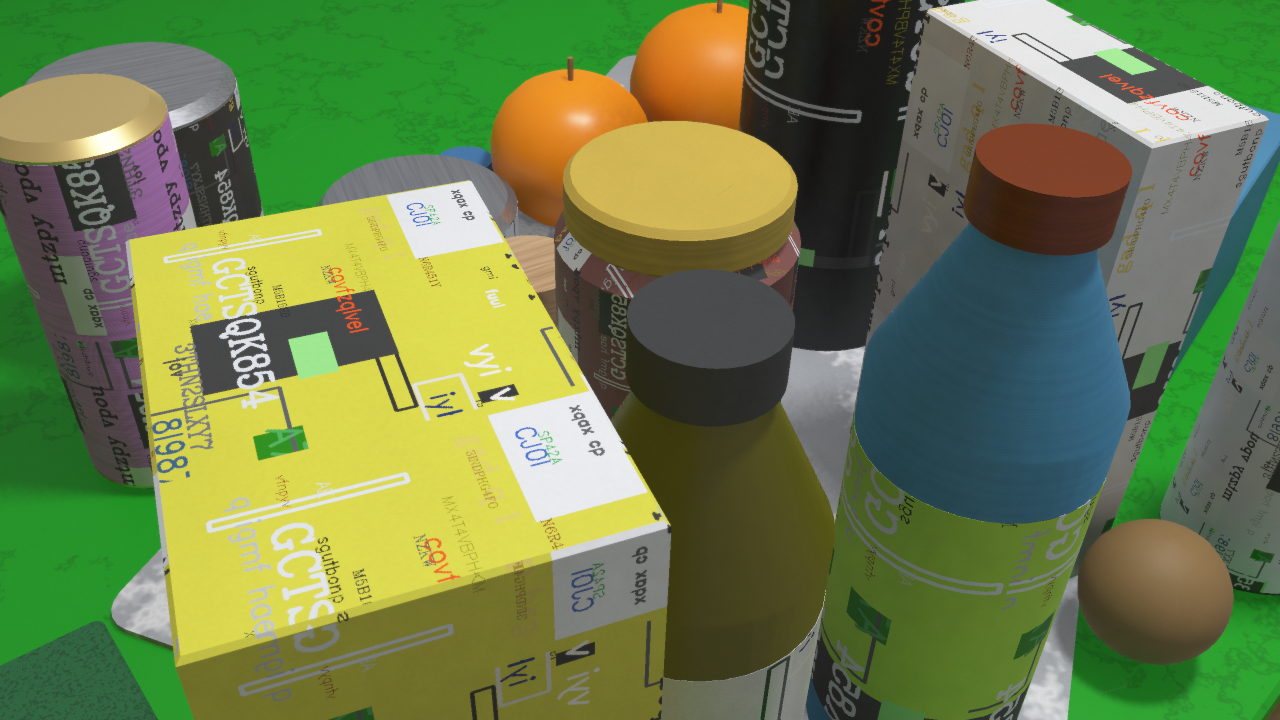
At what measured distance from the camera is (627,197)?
12.26 inches

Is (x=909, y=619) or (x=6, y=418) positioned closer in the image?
(x=909, y=619)

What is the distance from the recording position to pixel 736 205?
0.31 m

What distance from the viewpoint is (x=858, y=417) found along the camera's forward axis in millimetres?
274

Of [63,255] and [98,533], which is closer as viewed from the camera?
[63,255]

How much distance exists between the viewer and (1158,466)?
16.96 inches

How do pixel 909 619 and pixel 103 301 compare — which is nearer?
pixel 909 619

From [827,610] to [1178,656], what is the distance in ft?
0.36

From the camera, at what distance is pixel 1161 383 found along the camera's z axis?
1.105 feet

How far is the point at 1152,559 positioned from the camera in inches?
13.24

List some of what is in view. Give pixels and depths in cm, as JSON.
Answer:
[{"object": "bottle", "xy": [727, 494], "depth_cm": 21.4}]

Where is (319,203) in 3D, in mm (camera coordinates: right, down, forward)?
(-135, -66, 495)

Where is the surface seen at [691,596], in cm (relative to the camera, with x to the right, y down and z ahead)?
(1.0, 4.4, 21.8)

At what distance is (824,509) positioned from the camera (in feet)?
0.77

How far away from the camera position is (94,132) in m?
0.33

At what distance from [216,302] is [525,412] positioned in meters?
0.06

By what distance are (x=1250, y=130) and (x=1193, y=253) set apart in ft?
0.11

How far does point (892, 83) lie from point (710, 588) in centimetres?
24.5
